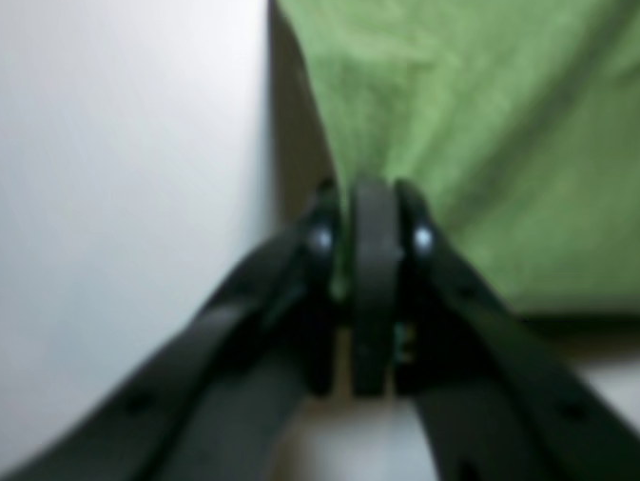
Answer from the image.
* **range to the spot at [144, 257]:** 0.18 m
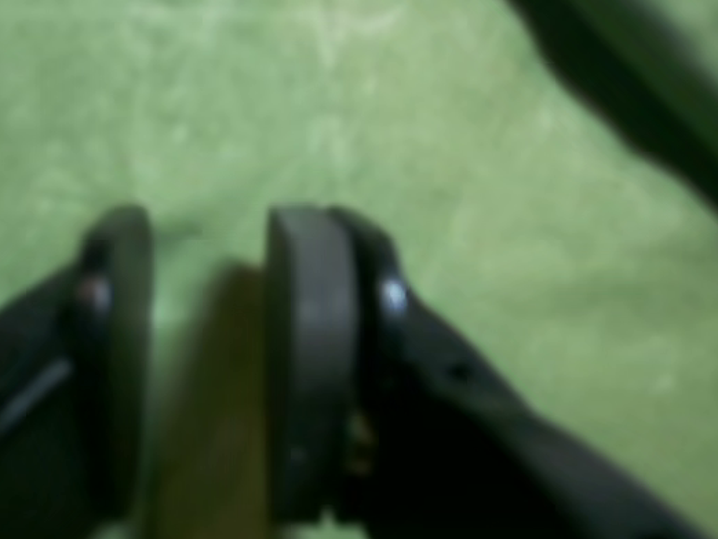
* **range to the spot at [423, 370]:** 0.09 m
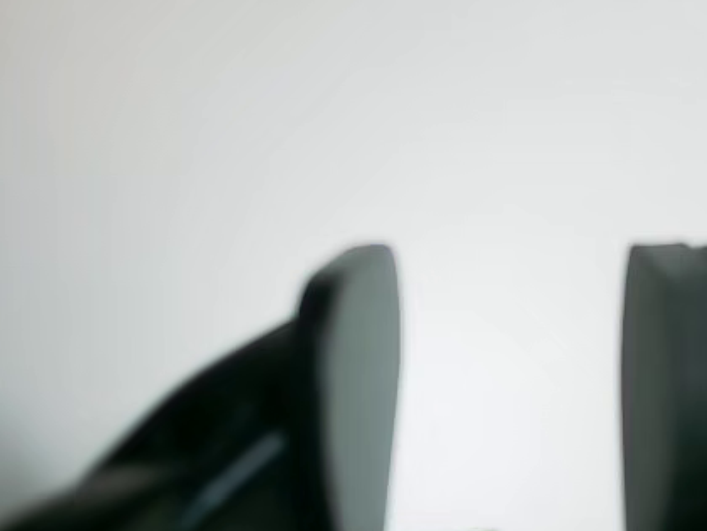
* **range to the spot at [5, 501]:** 0.20 m
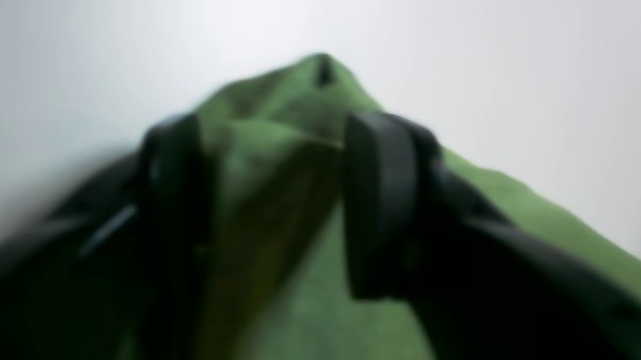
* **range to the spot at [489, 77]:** 0.20 m
